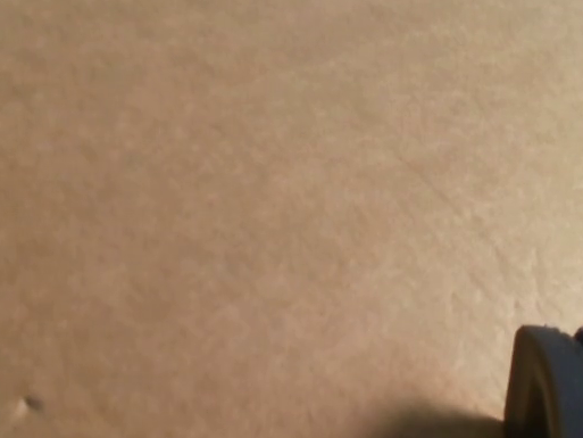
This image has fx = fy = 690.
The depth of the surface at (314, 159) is 6.7 inches.
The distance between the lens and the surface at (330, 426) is 4.9 inches.
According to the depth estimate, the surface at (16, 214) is 5.2 inches from the camera.
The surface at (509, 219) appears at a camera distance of 7.0 inches.
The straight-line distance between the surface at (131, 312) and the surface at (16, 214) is 1.2 inches.
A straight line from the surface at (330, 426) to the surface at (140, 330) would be 1.5 inches long.
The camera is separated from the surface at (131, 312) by 5.0 inches.
